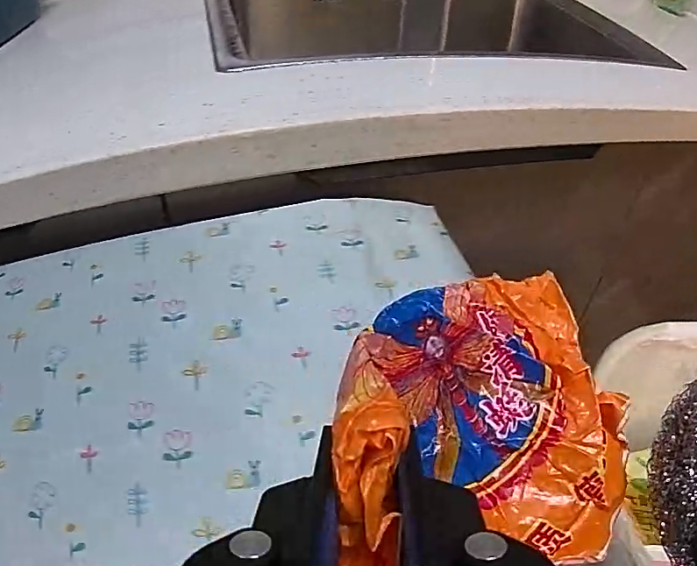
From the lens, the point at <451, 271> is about 36.5 cm away.
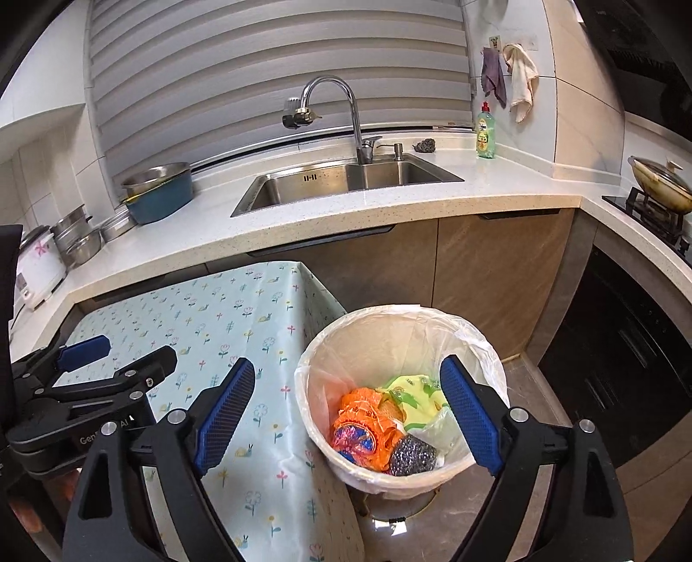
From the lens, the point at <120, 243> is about 64.4 cm away.
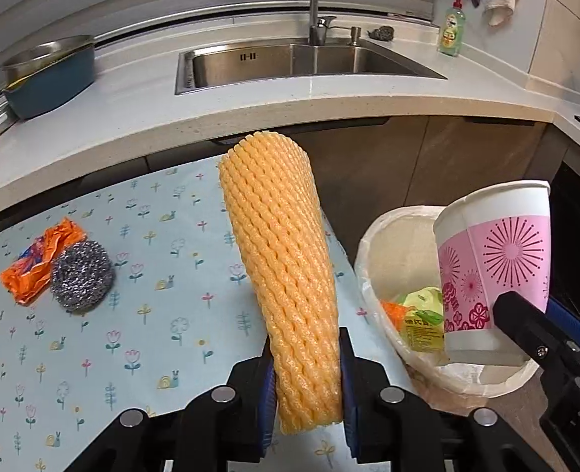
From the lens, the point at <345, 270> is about 28.3 cm away.
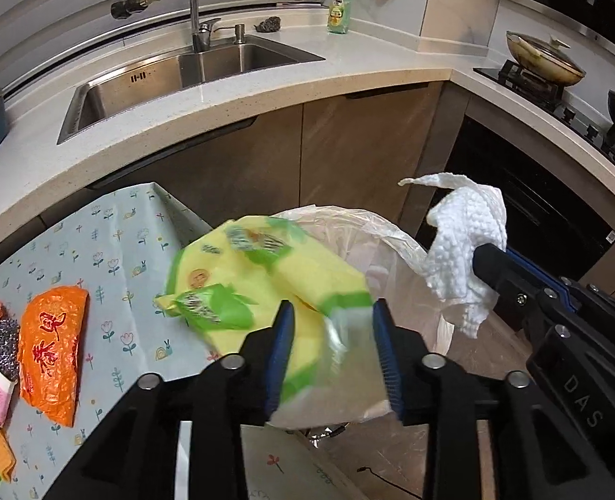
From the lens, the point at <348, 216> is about 35.8 cm away.
